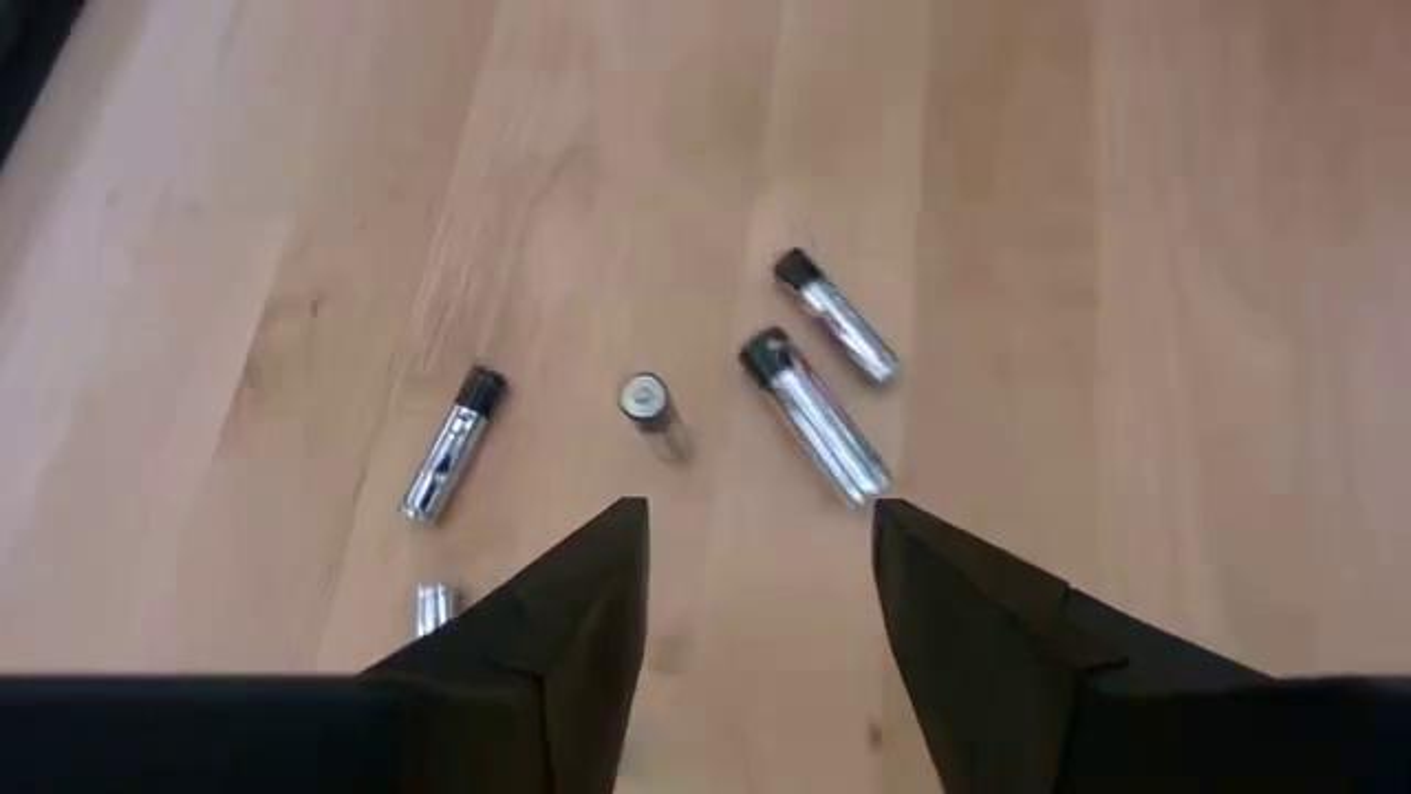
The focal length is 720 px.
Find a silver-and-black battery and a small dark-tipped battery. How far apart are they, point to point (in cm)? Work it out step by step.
Silver-and-black battery: pixel (801, 276), depth: about 18.8 cm
Small dark-tipped battery: pixel (481, 389), depth: about 18.9 cm
Gap across the image: about 8.9 cm
Depth gap = 18.9 - 18.8 = 0.1 cm
Total distance = sqrt(gap across the image^2 + depth gap^2) = sqrt(8.9^2 + 0.1^2) = 8.9 cm
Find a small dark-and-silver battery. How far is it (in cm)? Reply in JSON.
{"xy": [644, 398], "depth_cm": 14.7}
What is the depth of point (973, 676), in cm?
7.6
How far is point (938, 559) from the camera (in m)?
0.08
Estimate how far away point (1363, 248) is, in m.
0.18
